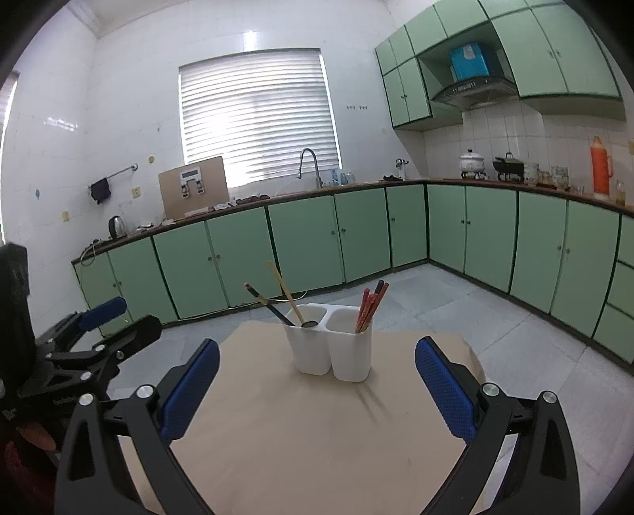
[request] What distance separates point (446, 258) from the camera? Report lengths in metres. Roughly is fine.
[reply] Approx. 1.90 m.
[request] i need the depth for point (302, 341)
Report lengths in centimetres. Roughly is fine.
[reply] Approx. 41 cm.
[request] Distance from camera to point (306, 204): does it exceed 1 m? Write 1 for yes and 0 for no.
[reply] 1
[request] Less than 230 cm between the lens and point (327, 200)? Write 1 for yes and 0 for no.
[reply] 1
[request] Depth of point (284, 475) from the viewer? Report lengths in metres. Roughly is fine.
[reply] Approx. 0.24 m.
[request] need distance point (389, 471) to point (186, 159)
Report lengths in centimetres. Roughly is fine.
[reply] Approx. 238 cm.
